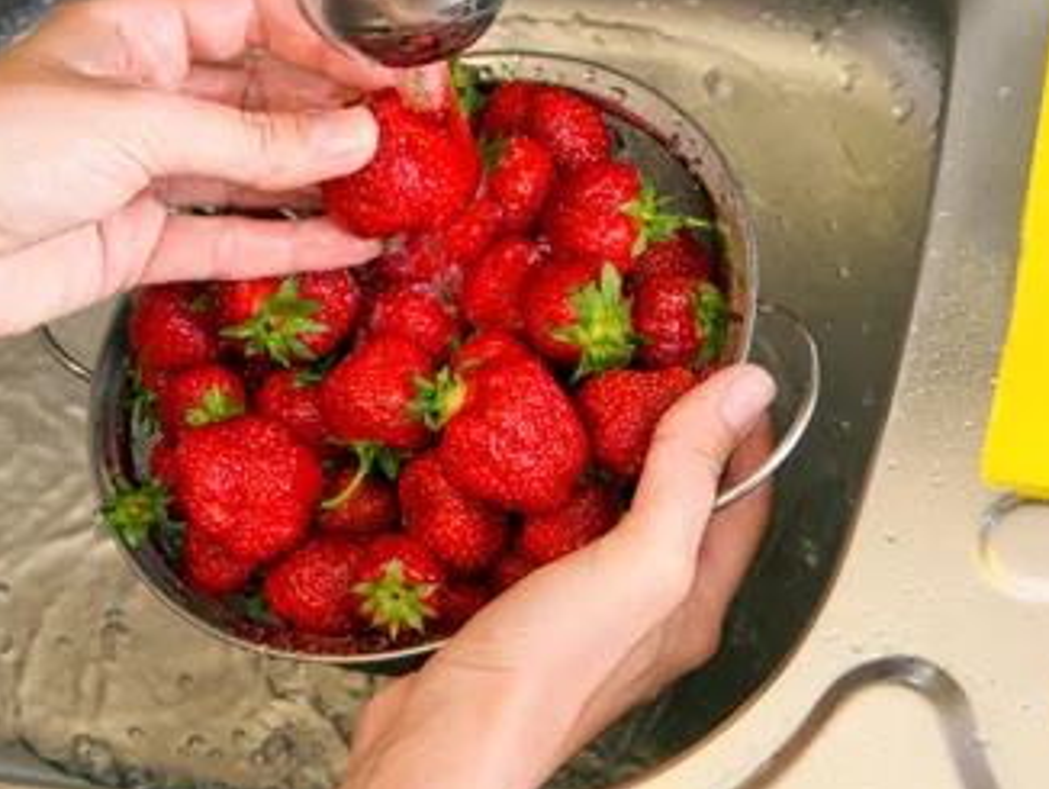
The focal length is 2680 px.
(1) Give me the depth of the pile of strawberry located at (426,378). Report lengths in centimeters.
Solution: around 69.1 centimeters
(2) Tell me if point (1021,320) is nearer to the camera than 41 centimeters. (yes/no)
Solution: no
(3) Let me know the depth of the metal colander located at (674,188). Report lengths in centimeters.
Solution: around 72.4 centimeters
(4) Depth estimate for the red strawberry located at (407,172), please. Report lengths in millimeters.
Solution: around 685 millimeters
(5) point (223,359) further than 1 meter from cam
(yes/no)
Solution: no
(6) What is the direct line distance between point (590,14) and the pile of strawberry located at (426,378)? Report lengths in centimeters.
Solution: around 18.7 centimeters
